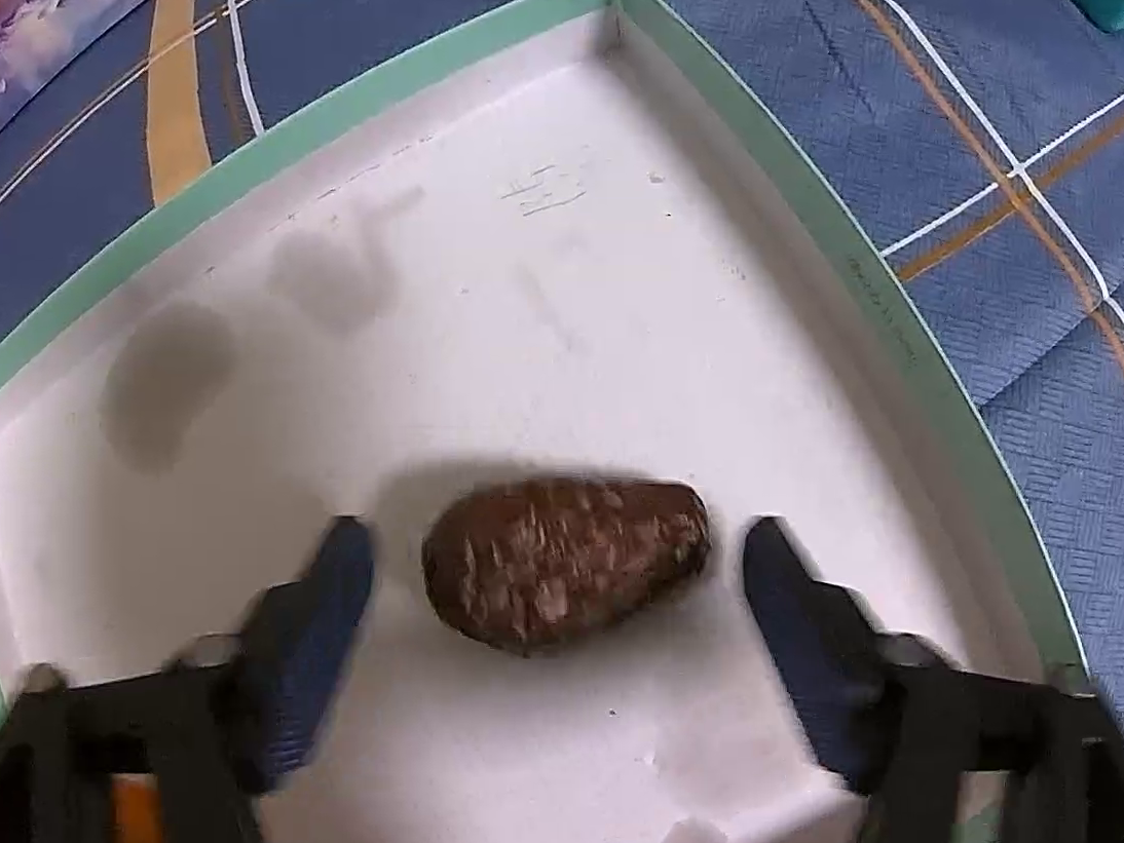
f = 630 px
Prompt: How long is it, the wrinkled dark brown avocado at pixel column 541, row 563?
(A) 232 mm
(B) 27 mm
(C) 55 mm
(D) 113 mm
Response: C

Prompt: Which object, the wrinkled dark brown avocado at pixel column 541, row 563 or the tray at pixel column 541, row 243, has more distance to the camera?
(A) the wrinkled dark brown avocado
(B) the tray
Response: B

